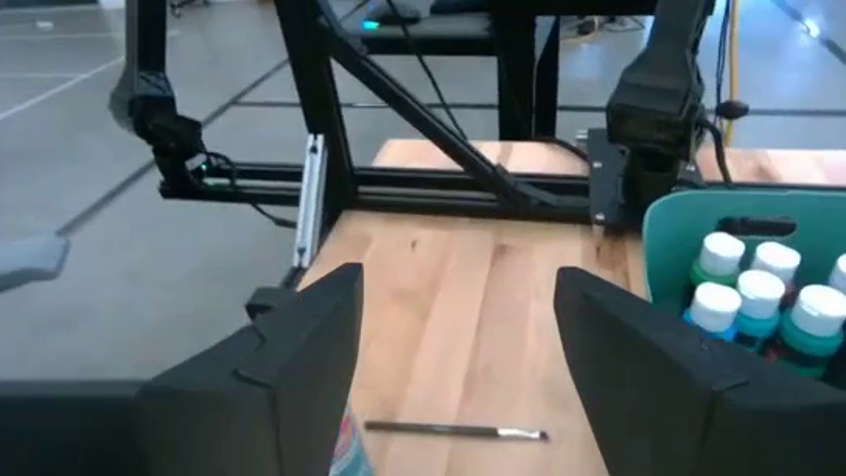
<question>Determine which is closer to the fingertips between the blue bottle at (714, 307) and the teal bin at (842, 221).</question>
<answer>The blue bottle.</answer>
